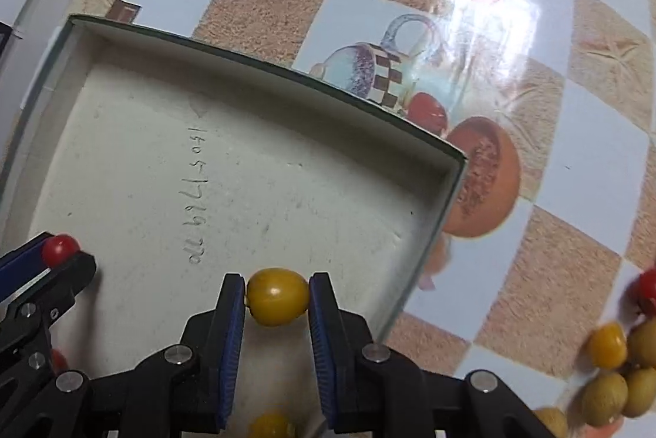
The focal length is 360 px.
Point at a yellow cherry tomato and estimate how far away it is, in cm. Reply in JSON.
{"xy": [278, 293], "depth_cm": 11.2}
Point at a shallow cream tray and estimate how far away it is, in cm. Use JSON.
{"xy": [189, 163], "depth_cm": 16.8}
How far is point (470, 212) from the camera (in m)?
0.137
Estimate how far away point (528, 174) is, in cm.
13.0
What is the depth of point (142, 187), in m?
0.174
